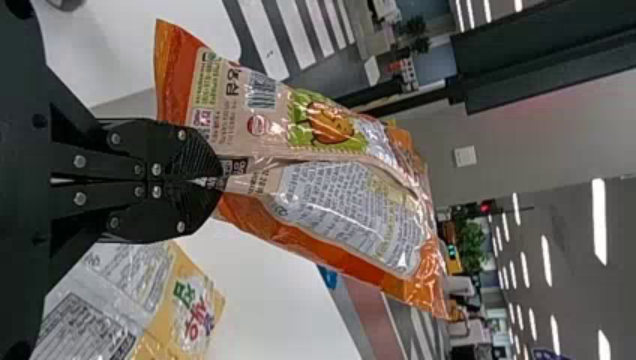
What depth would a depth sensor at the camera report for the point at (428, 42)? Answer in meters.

about 12.14 m

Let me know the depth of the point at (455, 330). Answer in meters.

about 8.87 m

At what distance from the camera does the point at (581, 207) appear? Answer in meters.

about 4.48 m

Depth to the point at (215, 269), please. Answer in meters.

about 0.46 m

